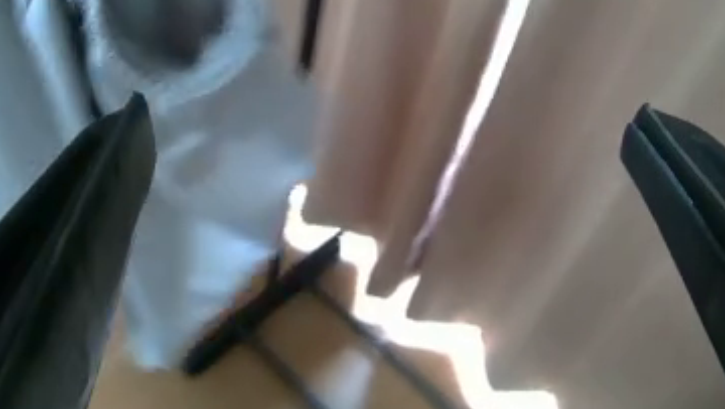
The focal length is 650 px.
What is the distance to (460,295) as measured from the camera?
3.791ft

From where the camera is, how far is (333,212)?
1224 mm

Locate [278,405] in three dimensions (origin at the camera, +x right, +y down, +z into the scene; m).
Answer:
(-0.141, 0.333, 1.110)

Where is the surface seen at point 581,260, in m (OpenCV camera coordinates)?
(0.298, 0.076, 0.915)

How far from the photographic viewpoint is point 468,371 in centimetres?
118.2

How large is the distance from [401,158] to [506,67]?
275 mm

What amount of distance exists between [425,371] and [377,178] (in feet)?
1.18

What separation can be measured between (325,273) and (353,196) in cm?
18.8

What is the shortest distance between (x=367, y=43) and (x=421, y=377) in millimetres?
599

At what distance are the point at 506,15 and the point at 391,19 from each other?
0.16 metres

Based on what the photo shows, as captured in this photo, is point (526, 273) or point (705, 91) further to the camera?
point (526, 273)

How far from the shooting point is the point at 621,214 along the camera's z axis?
0.82 meters

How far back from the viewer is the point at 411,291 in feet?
4.07

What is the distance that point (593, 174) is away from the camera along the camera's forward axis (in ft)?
2.67

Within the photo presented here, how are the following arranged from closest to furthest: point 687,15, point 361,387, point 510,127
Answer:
point 687,15 < point 510,127 < point 361,387

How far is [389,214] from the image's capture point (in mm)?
1125

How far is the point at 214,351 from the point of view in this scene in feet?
3.77

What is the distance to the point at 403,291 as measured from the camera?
1248 millimetres

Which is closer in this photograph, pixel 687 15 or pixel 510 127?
pixel 687 15

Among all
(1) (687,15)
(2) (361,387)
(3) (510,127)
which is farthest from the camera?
(2) (361,387)

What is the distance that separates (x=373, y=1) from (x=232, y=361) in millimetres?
662

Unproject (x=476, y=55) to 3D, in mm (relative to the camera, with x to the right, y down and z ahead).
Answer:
(138, -183, 795)
